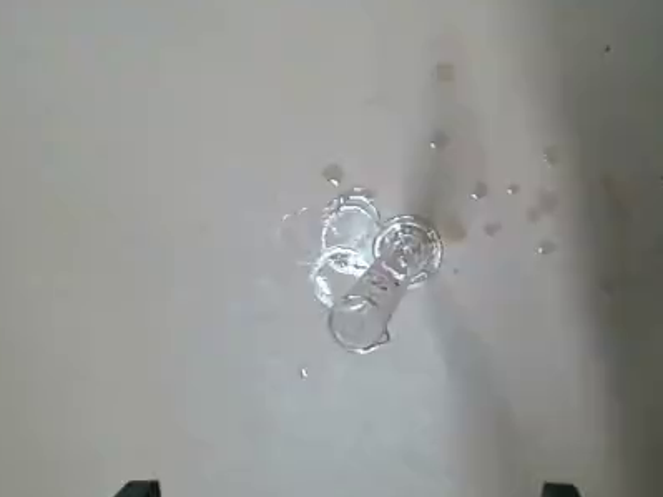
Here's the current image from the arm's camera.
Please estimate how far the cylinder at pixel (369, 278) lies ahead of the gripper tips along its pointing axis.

41.9 centimetres ahead.

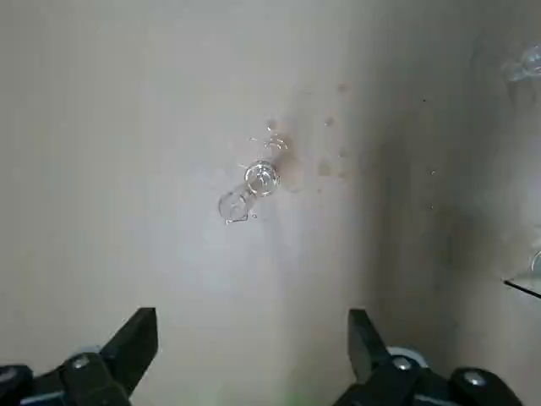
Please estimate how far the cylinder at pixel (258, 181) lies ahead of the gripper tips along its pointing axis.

41.4 centimetres ahead.

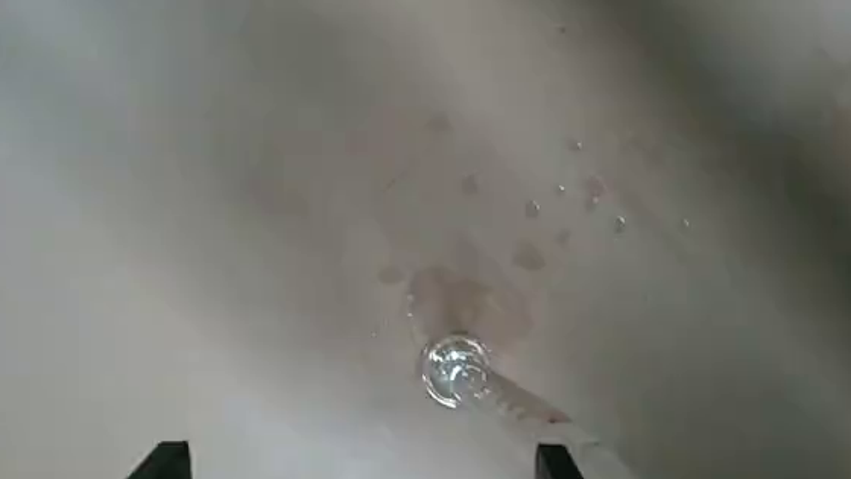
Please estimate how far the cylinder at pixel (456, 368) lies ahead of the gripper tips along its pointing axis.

29.9 centimetres ahead.

